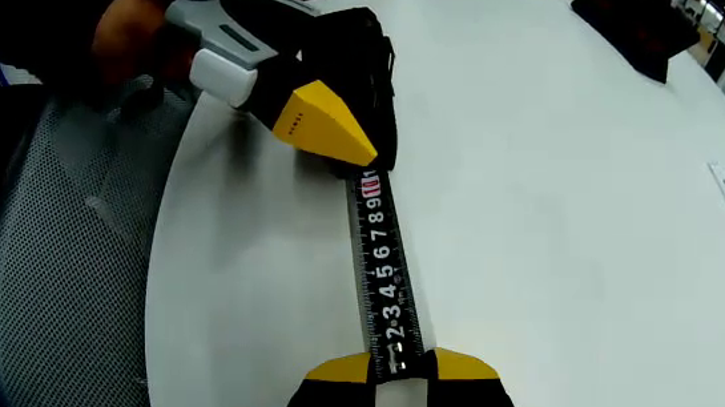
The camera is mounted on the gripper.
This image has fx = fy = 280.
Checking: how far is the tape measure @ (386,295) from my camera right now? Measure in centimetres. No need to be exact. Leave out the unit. 12
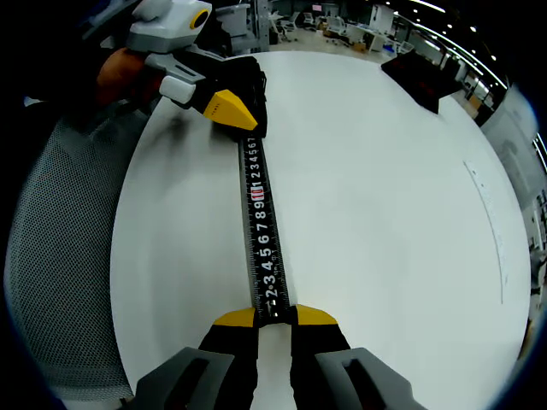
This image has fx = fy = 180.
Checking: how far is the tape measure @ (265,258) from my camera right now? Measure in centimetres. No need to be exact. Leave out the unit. 12
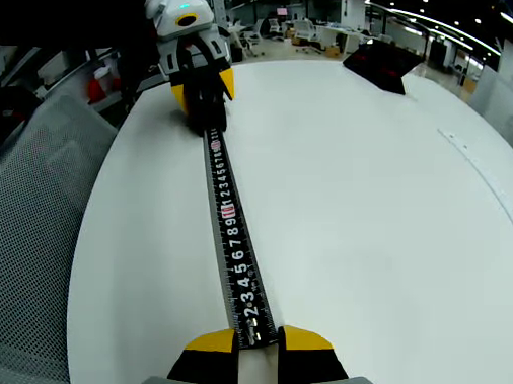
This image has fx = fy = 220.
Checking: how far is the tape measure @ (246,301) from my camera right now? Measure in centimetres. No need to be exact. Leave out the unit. 13
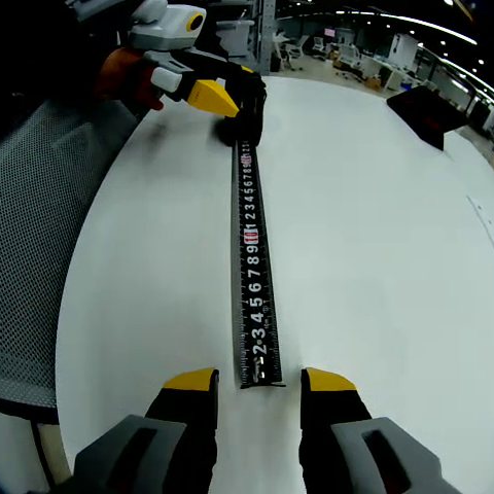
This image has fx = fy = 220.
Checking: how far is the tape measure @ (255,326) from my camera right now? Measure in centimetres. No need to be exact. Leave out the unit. 13
